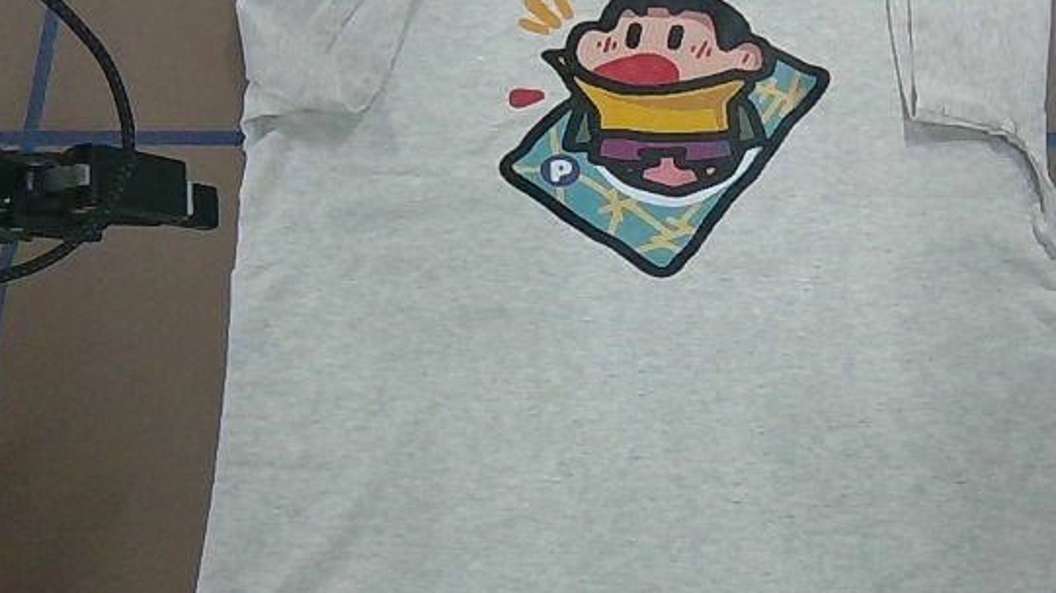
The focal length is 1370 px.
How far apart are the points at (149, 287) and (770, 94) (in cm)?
41.7
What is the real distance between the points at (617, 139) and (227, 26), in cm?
28.0
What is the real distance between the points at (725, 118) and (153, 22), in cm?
39.6
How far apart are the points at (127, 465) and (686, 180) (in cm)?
38.6
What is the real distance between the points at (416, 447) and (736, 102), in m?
0.307
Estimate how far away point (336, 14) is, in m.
0.924
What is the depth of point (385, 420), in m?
0.828
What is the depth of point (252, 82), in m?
0.899
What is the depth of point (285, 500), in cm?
81.1
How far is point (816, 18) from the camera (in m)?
0.931
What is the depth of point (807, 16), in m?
0.932
